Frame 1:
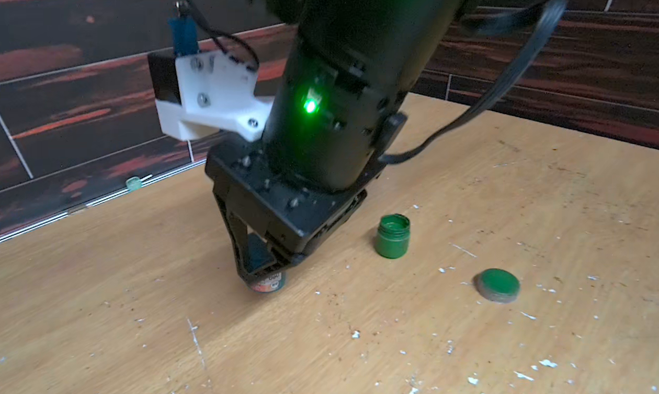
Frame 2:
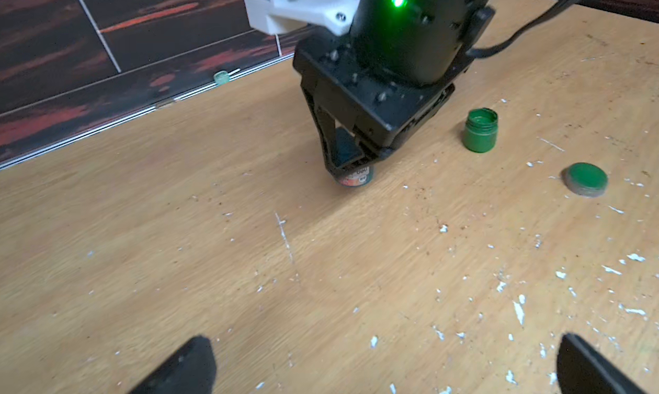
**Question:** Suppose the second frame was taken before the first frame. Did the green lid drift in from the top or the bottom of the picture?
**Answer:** The top.

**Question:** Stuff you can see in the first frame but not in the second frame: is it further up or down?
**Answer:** Up.

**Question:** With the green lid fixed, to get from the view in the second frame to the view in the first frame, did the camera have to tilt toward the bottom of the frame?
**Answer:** No.

